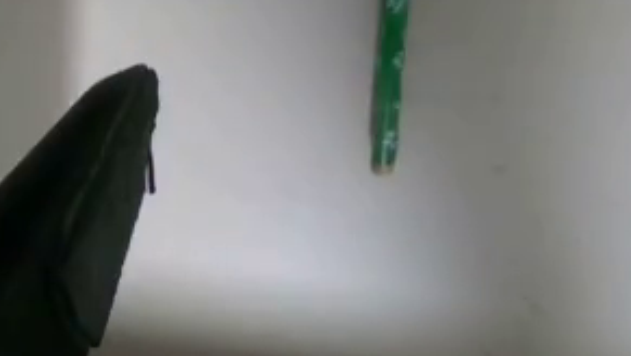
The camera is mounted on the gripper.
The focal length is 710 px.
camera to point 202,59 distance pls
(a) 8.3 inches
(b) 34.6 inches
(c) 70.5 inches
(d) 17.0 inches
a
Depth reading at point 436,170?
(a) 5.4 inches
(b) 25.1 inches
(c) 15.0 inches
(d) 9.0 inches
d
How much distance lies between point 181,109 and point 380,181, point to point?
(a) 2.6 inches
(b) 1.5 inches
(c) 8.1 inches
(d) 4.6 inches
a
does point 139,46 exceed 20 inches in distance from the camera
(a) No
(b) Yes
a
Find the distance between point 202,59 and point 530,27.
(a) 7.8 inches
(b) 15.7 inches
(c) 3.8 inches
(d) 1.9 inches
c
